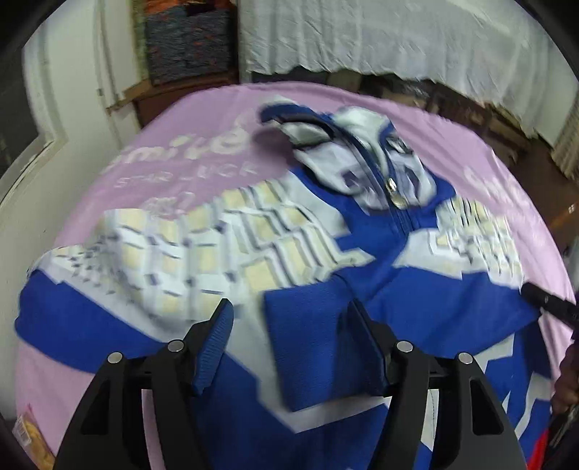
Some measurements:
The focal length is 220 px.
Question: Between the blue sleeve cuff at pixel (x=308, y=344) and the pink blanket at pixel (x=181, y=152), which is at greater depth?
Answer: Farther: the pink blanket

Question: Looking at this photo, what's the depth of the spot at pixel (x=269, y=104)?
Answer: It's 0.21 meters away.

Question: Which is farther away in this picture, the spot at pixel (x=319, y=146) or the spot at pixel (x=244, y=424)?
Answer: The spot at pixel (x=319, y=146) is the farther one.

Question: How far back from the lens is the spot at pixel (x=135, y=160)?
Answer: I'd estimate 0.24 meters.

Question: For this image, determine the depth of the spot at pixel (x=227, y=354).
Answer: Somewhere near 0.11 meters.

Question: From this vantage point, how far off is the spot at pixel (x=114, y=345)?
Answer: The camera is 0.11 meters from the spot at pixel (x=114, y=345).

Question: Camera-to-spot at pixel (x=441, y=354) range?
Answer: Somewhere near 0.11 meters.

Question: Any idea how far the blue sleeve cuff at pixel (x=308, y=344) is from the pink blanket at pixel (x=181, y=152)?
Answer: Somewhere around 0.28 meters.

